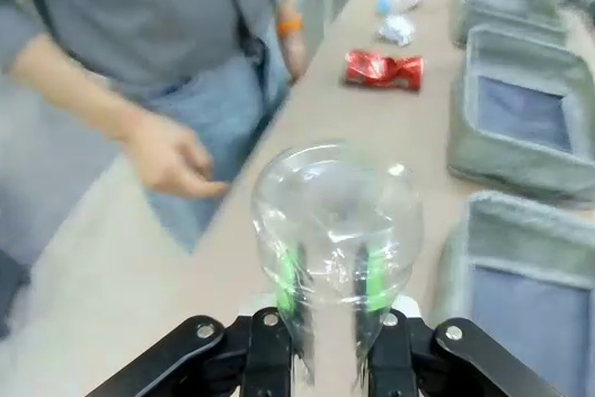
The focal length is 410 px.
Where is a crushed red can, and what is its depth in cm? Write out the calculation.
Pixel: (375, 70)
Opposite edges: (346, 66), (422, 75)
Apparent span = sqrt((422 - 346)^2 + (75 - 66)^2) = 77 px
True span: about 11.8 cm
Distance from the camera = focal length * true span / apparent span = 410 * 11.8 / 77 = 62.8 cm
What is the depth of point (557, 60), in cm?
59.5
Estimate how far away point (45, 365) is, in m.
1.112
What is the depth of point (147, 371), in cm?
8.7
